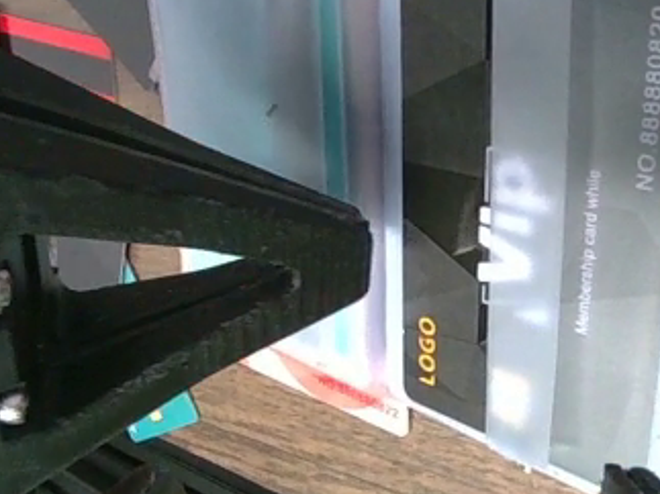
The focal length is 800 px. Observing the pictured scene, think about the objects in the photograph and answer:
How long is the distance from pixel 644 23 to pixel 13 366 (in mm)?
108

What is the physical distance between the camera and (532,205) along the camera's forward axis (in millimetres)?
134

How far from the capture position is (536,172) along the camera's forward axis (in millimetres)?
132

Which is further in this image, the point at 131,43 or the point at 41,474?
the point at 131,43

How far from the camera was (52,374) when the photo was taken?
0.143m

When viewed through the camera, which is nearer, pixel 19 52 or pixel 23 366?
pixel 23 366

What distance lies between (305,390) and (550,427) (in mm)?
82

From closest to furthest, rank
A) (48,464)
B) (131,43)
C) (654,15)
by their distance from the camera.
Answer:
(654,15) < (48,464) < (131,43)

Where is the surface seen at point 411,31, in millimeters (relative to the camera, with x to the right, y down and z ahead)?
(15, -39, 141)

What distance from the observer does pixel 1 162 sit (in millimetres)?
111

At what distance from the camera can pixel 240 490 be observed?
267 millimetres

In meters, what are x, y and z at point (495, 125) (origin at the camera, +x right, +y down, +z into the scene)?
(0.029, -0.021, 0.135)

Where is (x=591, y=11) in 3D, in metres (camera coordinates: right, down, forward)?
(0.040, -0.036, 0.119)

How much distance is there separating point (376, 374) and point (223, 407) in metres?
0.082

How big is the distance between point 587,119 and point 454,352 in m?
0.056

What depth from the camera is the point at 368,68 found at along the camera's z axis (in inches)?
5.89

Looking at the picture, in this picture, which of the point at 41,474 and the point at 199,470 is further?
the point at 199,470

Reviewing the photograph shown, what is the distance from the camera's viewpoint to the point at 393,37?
0.144 meters

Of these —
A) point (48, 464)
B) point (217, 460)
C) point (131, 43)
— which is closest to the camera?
point (48, 464)

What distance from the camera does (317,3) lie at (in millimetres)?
152

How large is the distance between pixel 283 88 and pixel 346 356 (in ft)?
0.206

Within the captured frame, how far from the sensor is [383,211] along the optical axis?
0.521 feet

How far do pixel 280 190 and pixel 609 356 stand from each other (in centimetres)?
6.3
